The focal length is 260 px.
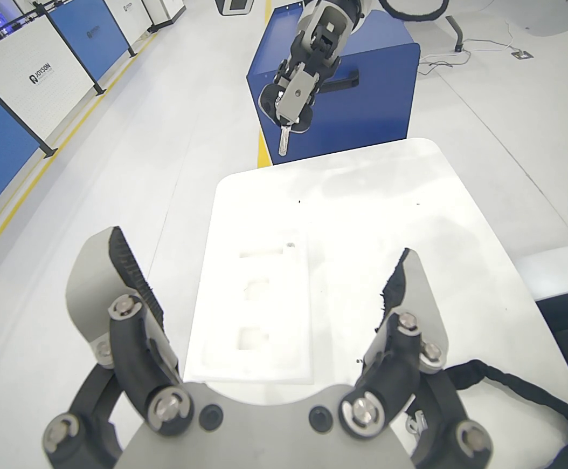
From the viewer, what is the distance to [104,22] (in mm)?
3575

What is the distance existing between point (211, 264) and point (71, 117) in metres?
3.873

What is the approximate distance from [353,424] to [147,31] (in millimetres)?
6795

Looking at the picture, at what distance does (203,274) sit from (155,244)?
3.772 feet

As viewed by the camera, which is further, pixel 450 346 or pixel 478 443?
pixel 450 346

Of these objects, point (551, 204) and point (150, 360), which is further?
point (551, 204)

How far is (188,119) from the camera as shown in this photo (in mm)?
2330

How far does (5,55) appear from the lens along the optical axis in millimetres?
2230

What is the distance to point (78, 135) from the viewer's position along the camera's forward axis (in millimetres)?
2769

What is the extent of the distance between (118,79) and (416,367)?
196.30 inches

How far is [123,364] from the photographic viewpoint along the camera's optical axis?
0.215 feet

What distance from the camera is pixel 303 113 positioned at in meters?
0.263

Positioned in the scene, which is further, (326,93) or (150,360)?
(326,93)

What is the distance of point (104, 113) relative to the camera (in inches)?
116.58

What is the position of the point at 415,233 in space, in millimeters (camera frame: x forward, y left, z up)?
(525, -262, 1)

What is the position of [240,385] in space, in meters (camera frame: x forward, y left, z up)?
(0.411, 0.070, -0.246)

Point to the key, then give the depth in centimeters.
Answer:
[285, 138], 26.6 centimeters

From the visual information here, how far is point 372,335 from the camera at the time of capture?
16.83 inches
